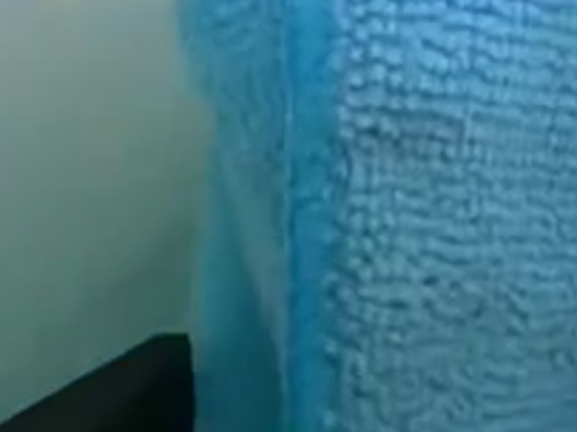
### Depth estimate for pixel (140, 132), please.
Roughly 140 millimeters.

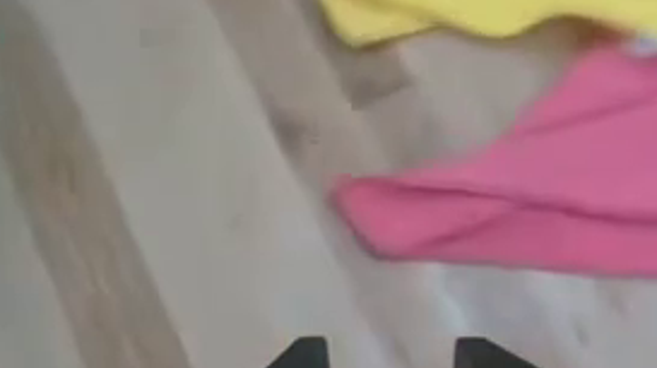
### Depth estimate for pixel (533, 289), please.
Roughly 396 millimeters.

